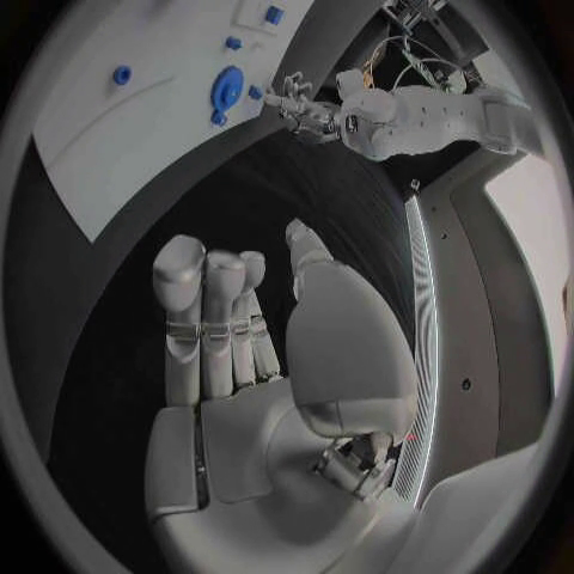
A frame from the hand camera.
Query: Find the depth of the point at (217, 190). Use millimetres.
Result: 638 mm
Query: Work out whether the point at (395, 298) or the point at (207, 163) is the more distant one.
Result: The point at (395, 298)
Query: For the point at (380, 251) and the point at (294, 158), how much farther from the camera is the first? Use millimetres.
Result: 190 mm
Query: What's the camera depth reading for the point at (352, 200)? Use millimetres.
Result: 1163 mm
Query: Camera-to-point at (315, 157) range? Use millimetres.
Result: 1098 mm
